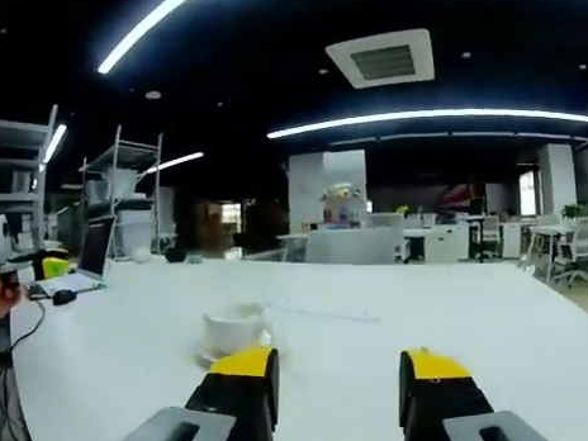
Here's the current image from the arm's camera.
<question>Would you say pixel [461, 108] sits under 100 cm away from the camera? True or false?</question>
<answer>False</answer>
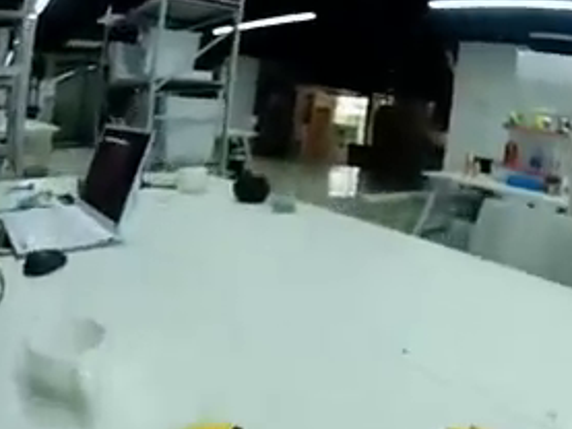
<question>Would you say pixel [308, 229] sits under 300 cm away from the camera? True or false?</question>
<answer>True</answer>
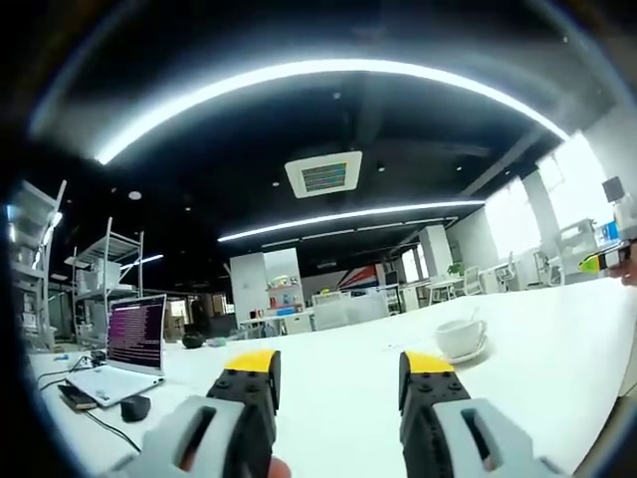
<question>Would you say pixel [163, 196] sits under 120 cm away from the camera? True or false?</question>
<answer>False</answer>
